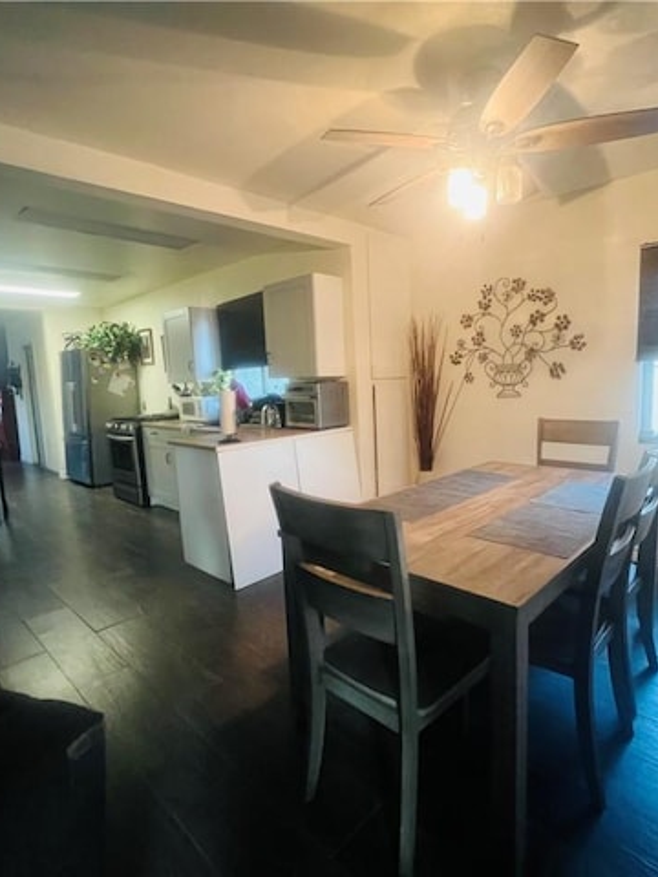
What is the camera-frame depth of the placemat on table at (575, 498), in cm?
189.0
